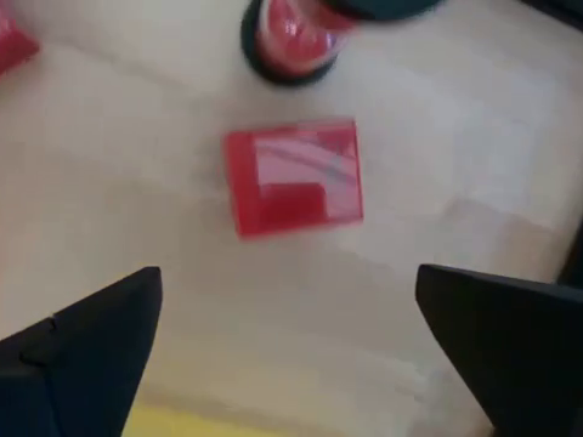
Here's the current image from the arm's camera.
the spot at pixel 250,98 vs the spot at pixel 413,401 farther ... spot at pixel 413,401
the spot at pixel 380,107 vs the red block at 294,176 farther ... spot at pixel 380,107
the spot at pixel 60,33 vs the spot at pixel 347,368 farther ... spot at pixel 347,368
